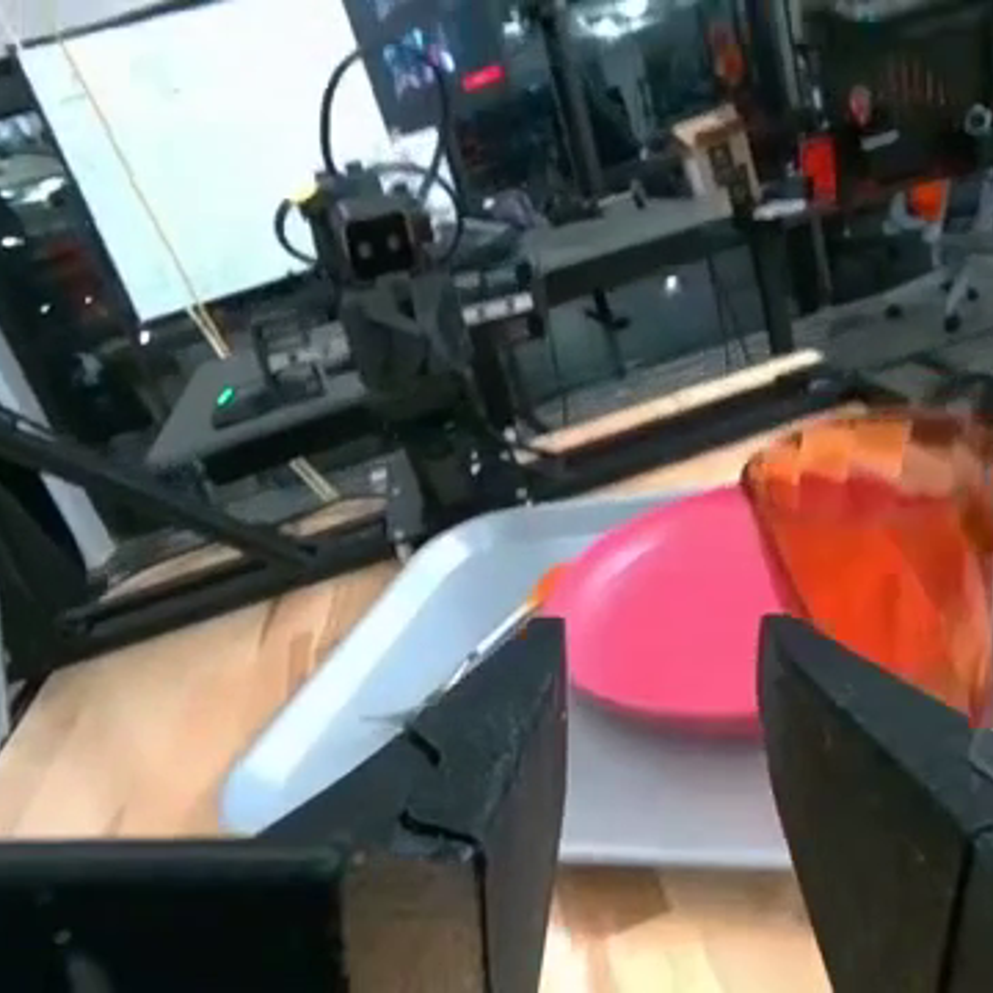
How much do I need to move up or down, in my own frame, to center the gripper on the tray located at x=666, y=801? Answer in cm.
22.2 centimeters down
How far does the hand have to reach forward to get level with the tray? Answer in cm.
24.5 centimeters
